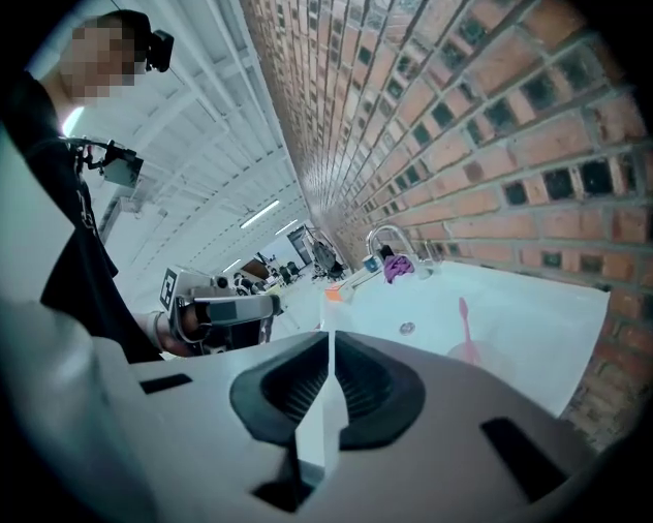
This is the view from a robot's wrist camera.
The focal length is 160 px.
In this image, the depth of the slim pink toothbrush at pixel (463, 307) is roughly 0.200 metres.
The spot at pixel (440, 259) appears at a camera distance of 0.463 metres.
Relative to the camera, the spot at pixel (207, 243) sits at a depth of 4.078 metres.
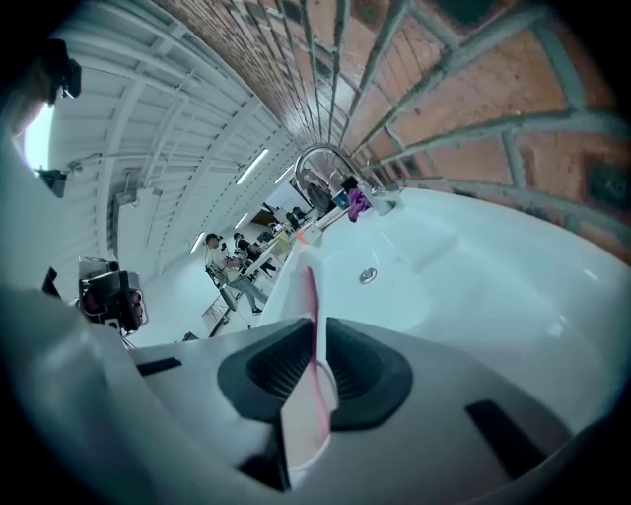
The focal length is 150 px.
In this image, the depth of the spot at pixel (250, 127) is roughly 2.525 metres.
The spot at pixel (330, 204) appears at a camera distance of 2.634 metres.
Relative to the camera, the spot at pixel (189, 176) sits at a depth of 2.264 metres.
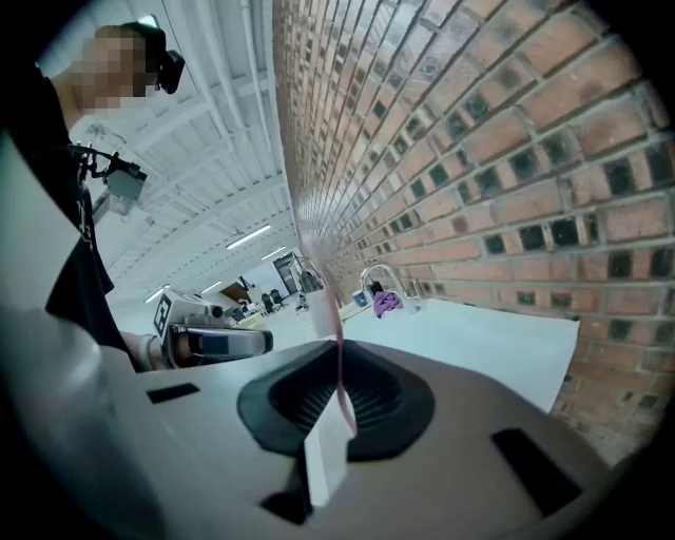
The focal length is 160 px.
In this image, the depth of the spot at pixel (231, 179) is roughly 2.055 metres.
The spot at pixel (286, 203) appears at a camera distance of 3.916 metres.
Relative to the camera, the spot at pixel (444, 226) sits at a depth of 0.356 metres.
